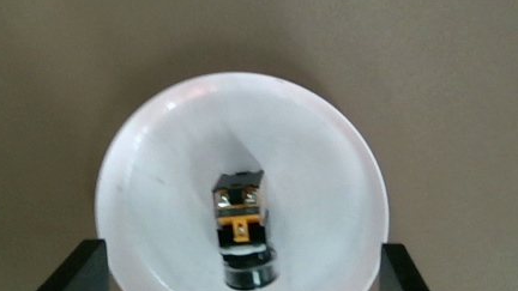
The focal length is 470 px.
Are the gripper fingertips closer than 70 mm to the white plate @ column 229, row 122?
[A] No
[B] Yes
A
